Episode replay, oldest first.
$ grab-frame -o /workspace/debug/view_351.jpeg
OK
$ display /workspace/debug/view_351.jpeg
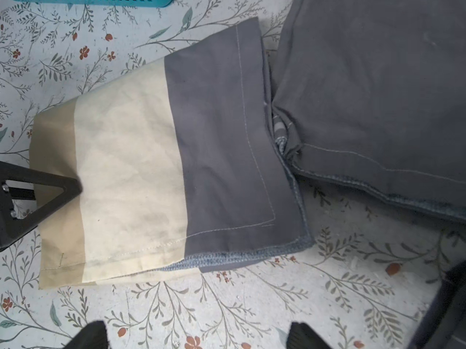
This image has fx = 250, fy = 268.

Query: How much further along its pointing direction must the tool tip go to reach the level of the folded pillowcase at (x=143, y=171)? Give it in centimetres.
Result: 15.4 centimeters
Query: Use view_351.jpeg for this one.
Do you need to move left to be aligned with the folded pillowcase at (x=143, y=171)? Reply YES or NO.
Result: YES
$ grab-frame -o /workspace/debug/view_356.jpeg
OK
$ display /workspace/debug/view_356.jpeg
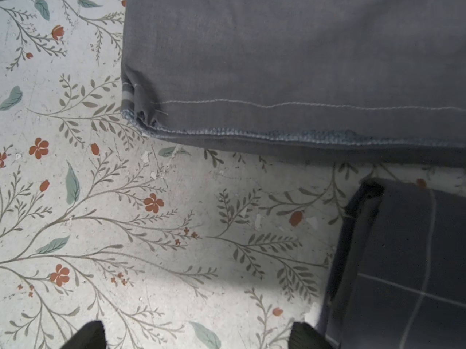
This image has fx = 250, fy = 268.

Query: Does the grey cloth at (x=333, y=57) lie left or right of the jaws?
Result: right
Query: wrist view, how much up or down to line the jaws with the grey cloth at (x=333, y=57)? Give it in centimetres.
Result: up 9.2 centimeters
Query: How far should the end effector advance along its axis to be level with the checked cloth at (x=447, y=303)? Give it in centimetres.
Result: 3.4 centimeters
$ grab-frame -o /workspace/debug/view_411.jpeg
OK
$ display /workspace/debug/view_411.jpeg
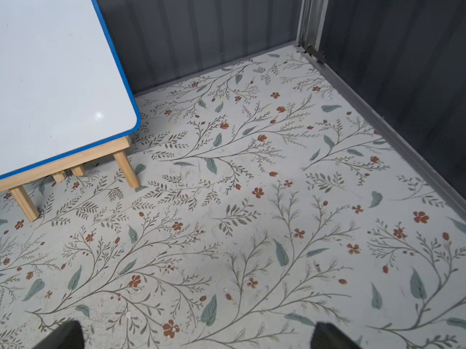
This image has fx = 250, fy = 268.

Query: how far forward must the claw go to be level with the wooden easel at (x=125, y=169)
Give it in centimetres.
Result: 30.6 centimeters
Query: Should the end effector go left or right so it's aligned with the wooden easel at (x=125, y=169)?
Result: left
